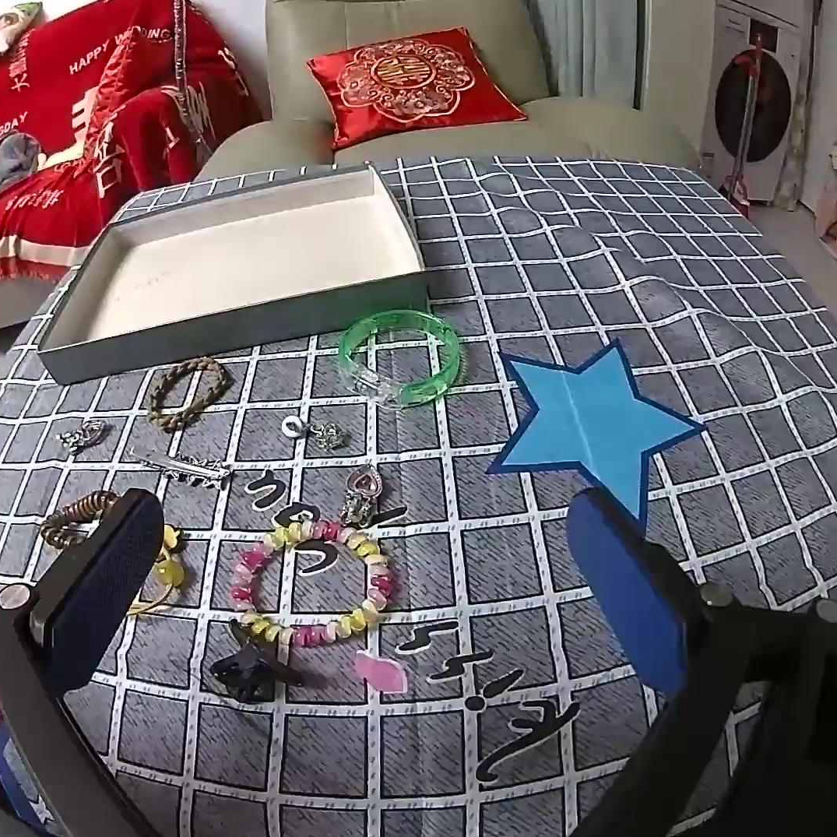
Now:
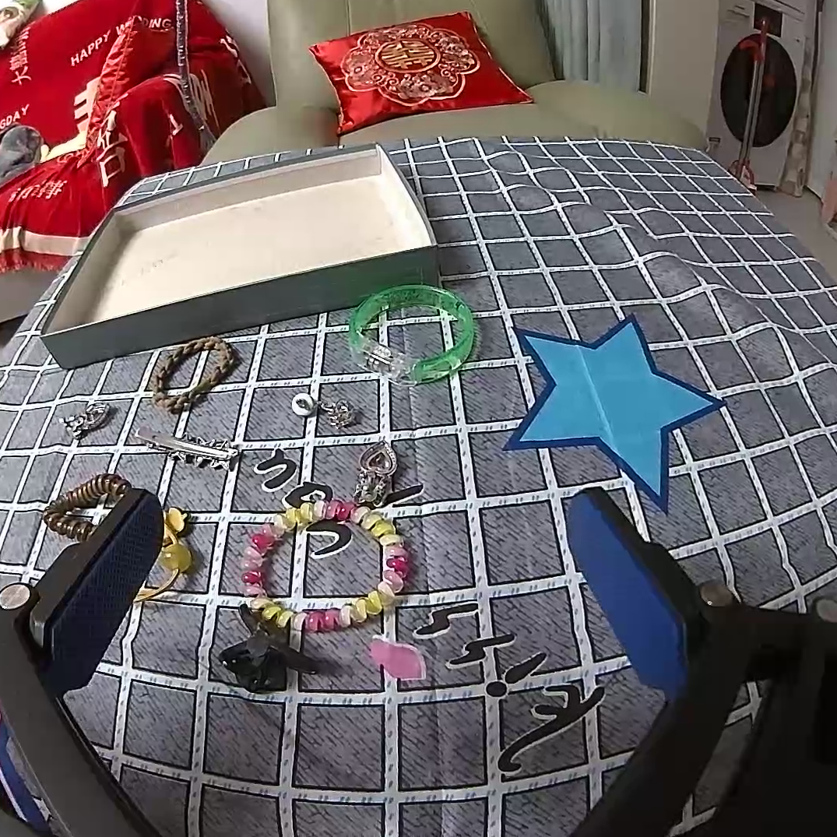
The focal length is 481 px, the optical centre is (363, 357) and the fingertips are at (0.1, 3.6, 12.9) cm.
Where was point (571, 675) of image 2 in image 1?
[547, 691]
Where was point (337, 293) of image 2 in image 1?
[330, 315]
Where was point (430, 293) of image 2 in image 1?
[418, 318]
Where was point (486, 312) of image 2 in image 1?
[472, 337]
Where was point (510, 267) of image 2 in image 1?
[498, 291]
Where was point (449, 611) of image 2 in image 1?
[430, 628]
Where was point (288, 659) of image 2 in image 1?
[276, 671]
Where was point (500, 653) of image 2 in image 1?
[478, 669]
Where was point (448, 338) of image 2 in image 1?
[434, 363]
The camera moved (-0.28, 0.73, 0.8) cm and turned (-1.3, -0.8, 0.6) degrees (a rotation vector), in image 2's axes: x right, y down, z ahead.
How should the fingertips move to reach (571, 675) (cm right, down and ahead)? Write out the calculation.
Same point in image 1: (547, 691)
Lens distortion: too large to triangulate
Depth ≈ 14.2 cm
Right of the camera ≈ 8.0 cm
Down from the camera ≈ 12.2 cm
From the fingertips = (right, down, depth) - fingertips = (8.0, 12.2, 14.2) - (0.1, 3.6, 12.9) = (7.9, 8.6, 1.3) cm
If I closed now, would that point be between the fingertips? no
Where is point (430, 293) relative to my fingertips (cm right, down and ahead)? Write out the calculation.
Same point in image 1: (418, 318)
Lens distortion: small
Corrected for the turn = (418, 318) rotated by (1.3, 0.8, -0.6) degrees = (424, 306)
Disparity in y = 306 - 293 = 13 px
Pixels from centre = 306 - 357 = -51 px
Depth = (focal length · move down - pixels from centre · move ahead) / disparity = (481 · 0.73 - (-51) · 0.8) / 13 = (351.13 - (-40.8)) / 13 = 391.93 / 13 = 30.1 cm
Right of the camera = (x - centre x) · depth / focal length = (430 - 363) · 30.1 / 481 = 4.2 cm
Down from the camera = (y - centre y) · depth / focal length = (293 - 357) · 30.1 / 481 = -4.0 cm
From the fingertips = (right, down, depth) - fingertips = (4.2, -4.0, 30.1) - (0.1, 3.6, 12.9) = (4.1, -7.6, 17.2) cm
If I closed now, would that point be between the fingertips? no
